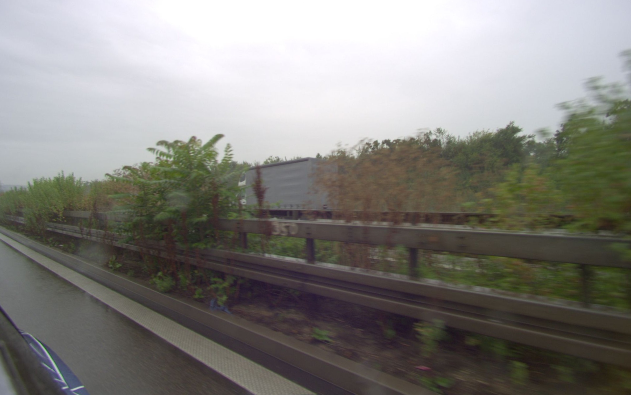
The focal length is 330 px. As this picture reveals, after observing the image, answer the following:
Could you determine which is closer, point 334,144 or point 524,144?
point 334,144

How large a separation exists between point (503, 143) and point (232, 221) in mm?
25916

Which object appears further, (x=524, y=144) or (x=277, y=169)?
(x=524, y=144)

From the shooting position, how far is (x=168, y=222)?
5.76m

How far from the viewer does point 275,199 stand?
17.5 ft

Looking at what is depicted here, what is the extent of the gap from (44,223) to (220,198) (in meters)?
10.5

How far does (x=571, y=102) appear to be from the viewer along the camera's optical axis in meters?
2.19

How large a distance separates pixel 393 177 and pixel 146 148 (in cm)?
417

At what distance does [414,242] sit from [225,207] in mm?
2933

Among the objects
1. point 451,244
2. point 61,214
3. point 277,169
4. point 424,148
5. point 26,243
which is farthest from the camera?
point 277,169

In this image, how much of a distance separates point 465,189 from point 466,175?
3.59ft

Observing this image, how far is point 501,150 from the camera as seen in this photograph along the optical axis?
25288 mm

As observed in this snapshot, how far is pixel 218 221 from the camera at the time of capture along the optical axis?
4.62 metres

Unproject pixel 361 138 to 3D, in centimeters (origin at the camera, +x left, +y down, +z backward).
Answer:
(-66, -72, -421)

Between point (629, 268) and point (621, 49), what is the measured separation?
4.41ft

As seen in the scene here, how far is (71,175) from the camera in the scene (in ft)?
40.2

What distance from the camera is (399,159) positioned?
12.3 feet

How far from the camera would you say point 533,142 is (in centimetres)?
2441

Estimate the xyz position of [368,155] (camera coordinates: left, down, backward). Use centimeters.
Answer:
(-85, -58, -479)

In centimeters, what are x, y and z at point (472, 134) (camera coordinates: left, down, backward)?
(-1301, -479, -2632)

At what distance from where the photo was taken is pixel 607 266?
6.97 ft

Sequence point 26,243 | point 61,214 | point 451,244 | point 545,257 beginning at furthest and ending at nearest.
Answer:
point 26,243
point 61,214
point 451,244
point 545,257

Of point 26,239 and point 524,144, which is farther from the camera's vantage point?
point 524,144
